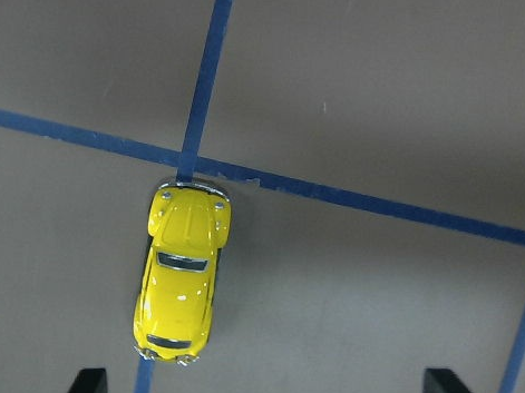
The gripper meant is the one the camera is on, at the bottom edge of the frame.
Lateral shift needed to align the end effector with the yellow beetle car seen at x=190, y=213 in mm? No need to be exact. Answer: Maybe 30 millimetres left.
